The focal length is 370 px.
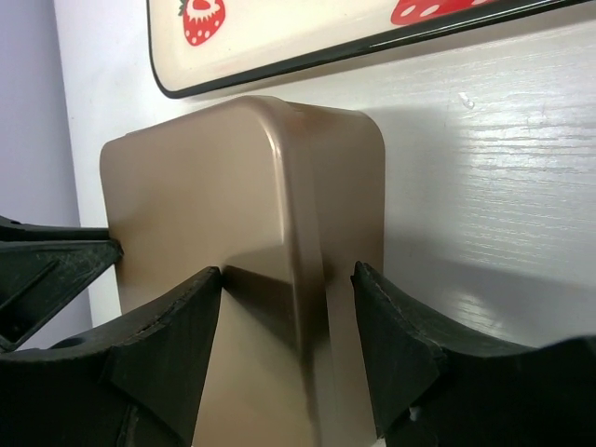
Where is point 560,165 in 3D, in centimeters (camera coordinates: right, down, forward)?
(8.3, -1.9, 11.5)

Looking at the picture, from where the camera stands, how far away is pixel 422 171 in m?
0.152

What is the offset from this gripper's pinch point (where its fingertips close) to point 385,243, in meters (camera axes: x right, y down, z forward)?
(0.045, -0.011, 0.022)

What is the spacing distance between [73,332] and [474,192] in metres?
0.771

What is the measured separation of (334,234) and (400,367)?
6.5cm

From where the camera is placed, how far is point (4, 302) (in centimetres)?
21.3

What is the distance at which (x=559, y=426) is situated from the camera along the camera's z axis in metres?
0.038

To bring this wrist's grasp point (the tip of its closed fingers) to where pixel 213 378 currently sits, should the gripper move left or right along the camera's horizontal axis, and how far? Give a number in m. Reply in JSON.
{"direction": "left", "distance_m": 0.035}

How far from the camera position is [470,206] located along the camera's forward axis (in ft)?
0.455

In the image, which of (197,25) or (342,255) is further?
(197,25)

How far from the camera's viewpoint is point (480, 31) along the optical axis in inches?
5.00

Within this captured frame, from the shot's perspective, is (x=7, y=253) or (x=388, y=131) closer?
(x=388, y=131)

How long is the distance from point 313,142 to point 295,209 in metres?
0.026

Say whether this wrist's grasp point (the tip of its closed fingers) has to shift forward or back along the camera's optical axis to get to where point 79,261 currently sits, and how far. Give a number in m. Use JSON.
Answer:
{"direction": "forward", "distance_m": 0.076}

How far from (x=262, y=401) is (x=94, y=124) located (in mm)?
504

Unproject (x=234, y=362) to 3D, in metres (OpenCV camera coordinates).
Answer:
(-0.028, 0.059, 0.157)

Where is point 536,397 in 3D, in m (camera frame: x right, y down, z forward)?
(0.027, 0.019, 0.041)

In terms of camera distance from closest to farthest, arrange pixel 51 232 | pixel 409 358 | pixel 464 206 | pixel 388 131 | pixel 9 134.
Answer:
1. pixel 409 358
2. pixel 464 206
3. pixel 388 131
4. pixel 51 232
5. pixel 9 134

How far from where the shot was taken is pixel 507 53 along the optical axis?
122 mm

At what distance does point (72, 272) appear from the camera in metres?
0.224

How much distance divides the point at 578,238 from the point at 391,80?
0.092 m

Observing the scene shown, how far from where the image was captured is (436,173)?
0.147 m

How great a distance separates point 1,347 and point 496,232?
10.56 inches

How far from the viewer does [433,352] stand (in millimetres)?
64

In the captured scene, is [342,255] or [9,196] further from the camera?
[9,196]

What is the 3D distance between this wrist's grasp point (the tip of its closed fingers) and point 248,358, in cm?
3.8

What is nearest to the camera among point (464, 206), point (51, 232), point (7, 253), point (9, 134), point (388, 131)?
point (464, 206)
